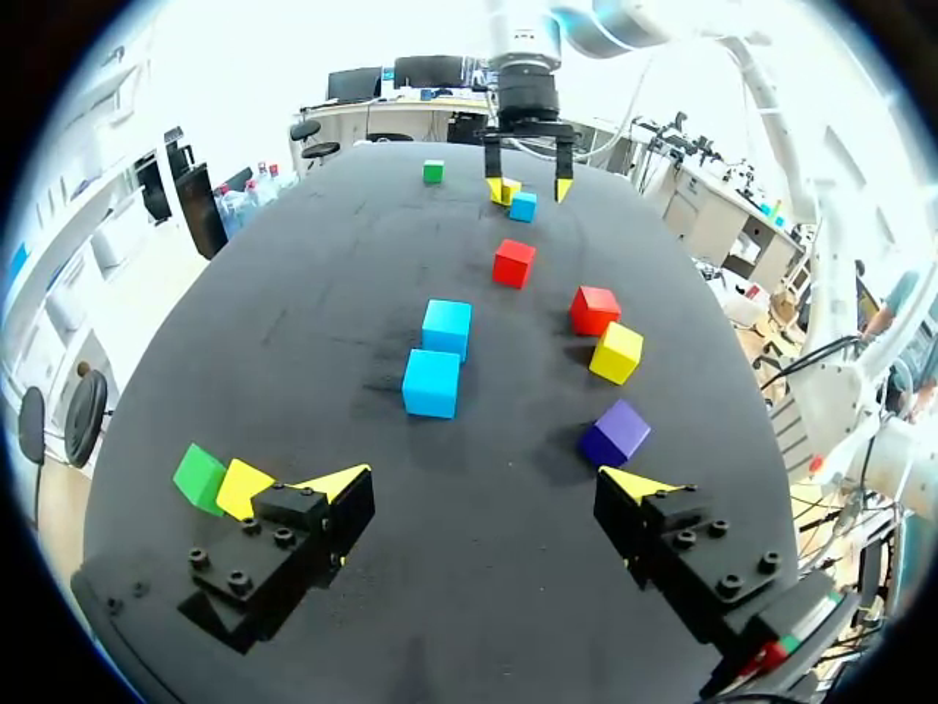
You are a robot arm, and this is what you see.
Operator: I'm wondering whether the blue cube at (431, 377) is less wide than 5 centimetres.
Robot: yep
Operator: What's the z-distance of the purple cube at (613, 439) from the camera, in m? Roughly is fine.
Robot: around 0.16 metres
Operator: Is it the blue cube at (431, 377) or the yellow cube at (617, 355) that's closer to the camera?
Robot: the blue cube
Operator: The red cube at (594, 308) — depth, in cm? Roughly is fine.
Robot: around 23 centimetres
